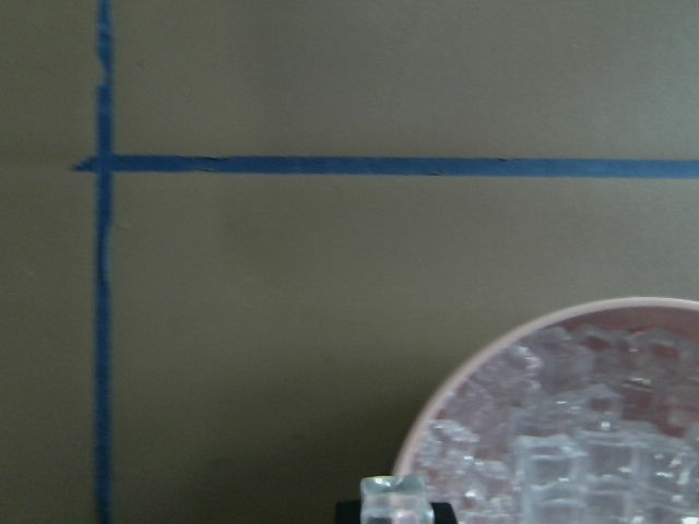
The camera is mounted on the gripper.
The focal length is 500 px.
please estimate depth for point (x=493, y=187)
[cm] 28.2
Say whether point (x=67, y=386) is located less than 10 cm from the camera that shot this. Return a boolean. false
Depth of point (x=620, y=100) from the viewer, in cm? 27.8
Could you tell me how far apart point (x=640, y=276) and point (x=620, y=100) really are, in cm? 9.8
In three-dimensional space, how far apart are point (x=551, y=109) and point (x=0, y=237), in cm? 32.7
